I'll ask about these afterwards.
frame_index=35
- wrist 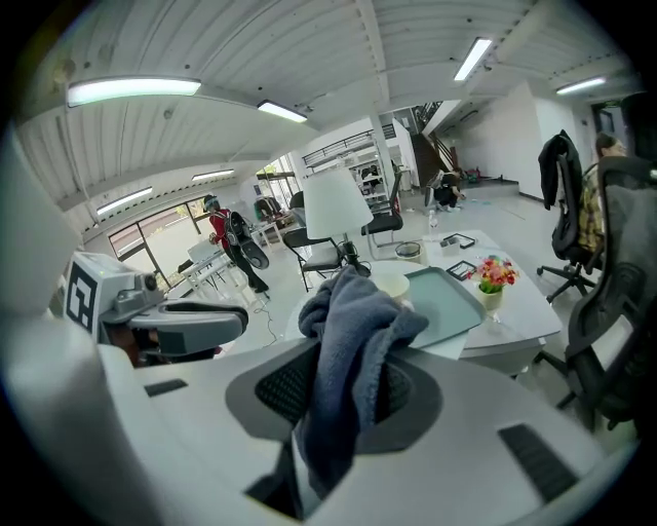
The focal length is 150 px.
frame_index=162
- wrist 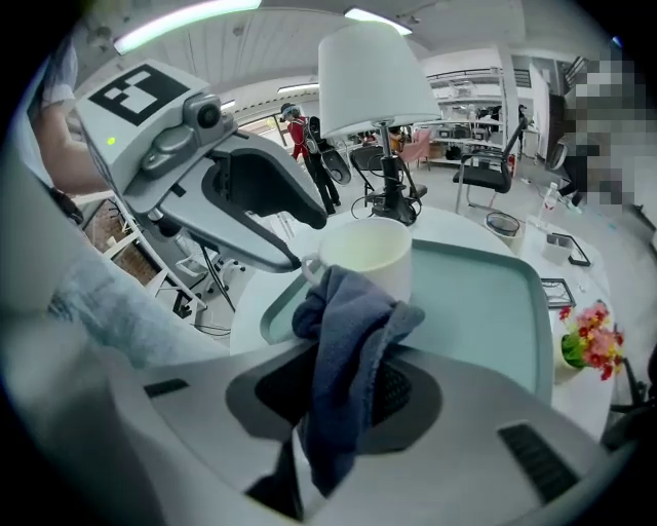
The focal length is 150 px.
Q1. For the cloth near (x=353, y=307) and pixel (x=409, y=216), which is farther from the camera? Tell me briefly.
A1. That would be pixel (x=409, y=216).

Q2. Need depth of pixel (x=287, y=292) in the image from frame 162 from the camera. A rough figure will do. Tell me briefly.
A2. The camera is 23 centimeters from pixel (x=287, y=292) in the image from frame 162.

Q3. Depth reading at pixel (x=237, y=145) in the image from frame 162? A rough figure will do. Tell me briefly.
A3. Estimated at 9 centimeters.

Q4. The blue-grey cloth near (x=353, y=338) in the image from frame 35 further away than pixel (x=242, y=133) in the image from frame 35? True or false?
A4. false

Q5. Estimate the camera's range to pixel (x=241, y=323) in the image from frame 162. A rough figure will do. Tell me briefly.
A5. Approximately 22 centimeters.

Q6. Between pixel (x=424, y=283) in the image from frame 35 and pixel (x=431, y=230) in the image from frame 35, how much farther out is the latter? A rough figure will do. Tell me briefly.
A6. Around 60 centimeters deeper.

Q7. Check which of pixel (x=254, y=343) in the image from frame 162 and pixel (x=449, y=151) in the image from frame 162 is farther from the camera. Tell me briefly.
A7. Pixel (x=449, y=151) in the image from frame 162 is farther.

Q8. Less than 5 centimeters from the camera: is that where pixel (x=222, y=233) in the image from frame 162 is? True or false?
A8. false

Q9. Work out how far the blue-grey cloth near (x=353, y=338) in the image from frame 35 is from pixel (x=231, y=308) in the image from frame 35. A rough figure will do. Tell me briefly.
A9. About 12 centimeters.

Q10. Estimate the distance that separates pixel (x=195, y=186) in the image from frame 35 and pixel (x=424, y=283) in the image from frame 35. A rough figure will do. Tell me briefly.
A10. About 541 centimeters.

